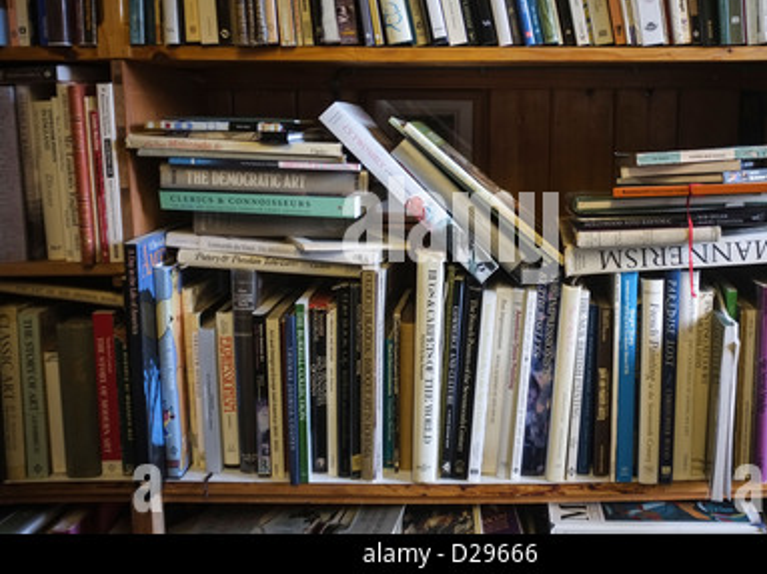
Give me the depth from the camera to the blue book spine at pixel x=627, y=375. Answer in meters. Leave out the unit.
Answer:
1.096
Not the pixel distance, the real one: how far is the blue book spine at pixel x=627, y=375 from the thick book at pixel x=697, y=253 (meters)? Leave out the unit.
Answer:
0.155
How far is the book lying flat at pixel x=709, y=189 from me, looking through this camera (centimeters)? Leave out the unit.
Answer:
106.1
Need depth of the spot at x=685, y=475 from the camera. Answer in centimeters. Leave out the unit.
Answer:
110.7
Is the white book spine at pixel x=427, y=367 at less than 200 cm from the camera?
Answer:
yes
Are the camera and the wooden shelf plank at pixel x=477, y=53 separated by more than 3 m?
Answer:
no
